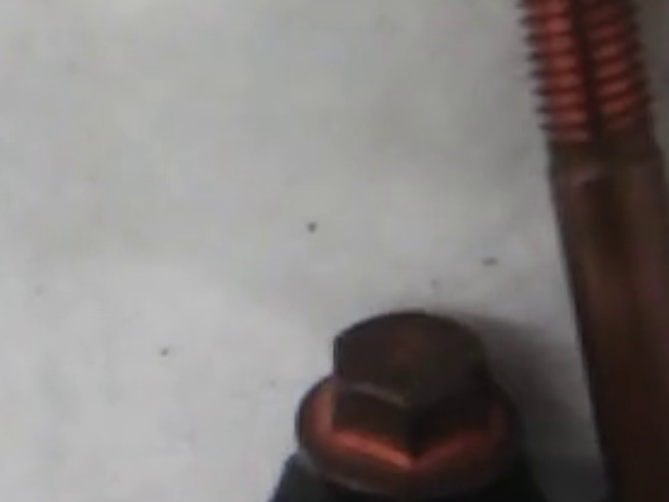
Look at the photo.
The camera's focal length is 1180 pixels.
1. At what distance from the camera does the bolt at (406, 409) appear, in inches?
3.9 in
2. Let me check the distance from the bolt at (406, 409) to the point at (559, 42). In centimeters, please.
3.2 cm
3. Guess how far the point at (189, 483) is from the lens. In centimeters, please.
12.8 cm
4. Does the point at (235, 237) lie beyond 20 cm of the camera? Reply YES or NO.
NO
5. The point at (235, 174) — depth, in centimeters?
11.3 cm
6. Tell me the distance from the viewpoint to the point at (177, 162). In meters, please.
0.114 m
